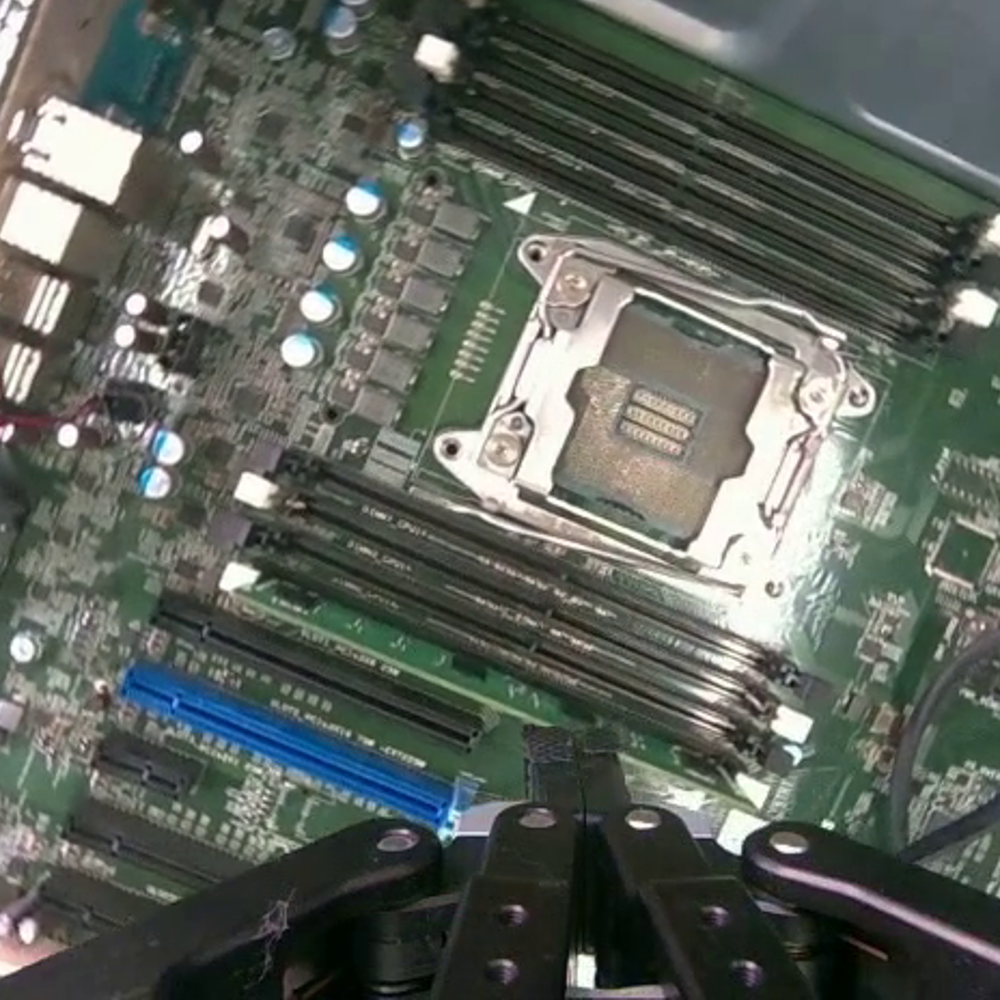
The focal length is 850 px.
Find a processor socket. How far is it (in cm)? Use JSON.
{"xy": [664, 406], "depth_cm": 22.7}
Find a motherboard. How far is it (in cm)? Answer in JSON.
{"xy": [526, 380], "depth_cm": 22.3}
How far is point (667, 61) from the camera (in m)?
0.224
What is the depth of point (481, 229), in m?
0.225
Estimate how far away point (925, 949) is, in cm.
8.5
